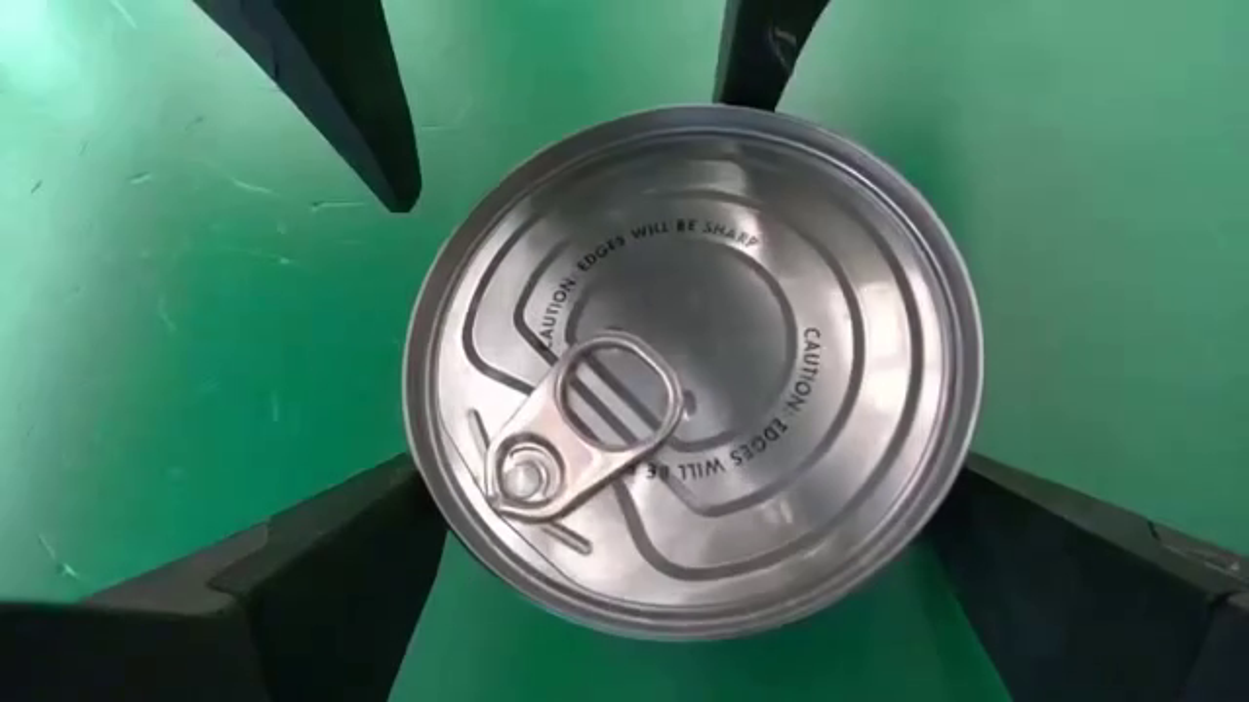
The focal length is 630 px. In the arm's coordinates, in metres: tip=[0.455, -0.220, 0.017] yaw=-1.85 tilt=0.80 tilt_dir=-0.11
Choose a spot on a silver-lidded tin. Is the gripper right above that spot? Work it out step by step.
Silver-lidded tin: pixel (705, 240)
Spot straight below the gripper: (688, 466)
Gap right in the picture: about 0.006 m
Gap up in the picture: about 0.022 m
Picture right, in the arm's axes = (cos(yaw), sin(yaw)) = (cos(-1.85), sin(-1.85)) = (-0.276, -0.961)
Picture up, in the arm's axes = (-sin(yaw), cos(yaw)) = (0.961, -0.276)
Move = gap right * picture right + gap up * picture up = 0.006 * (-0.276, -0.961) + 0.022 * (0.961, -0.276) = (0.019, -0.012) m
Target = tip + move = (0.455, -0.220) + (0.019, -0.012) = (0.474, -0.232) m
Length of the move = sqrt(0.019^2 + (-0.012)^2) = 0.022 m
Lined up (within 0.02 m)? 0.022 >= 0.02, so no
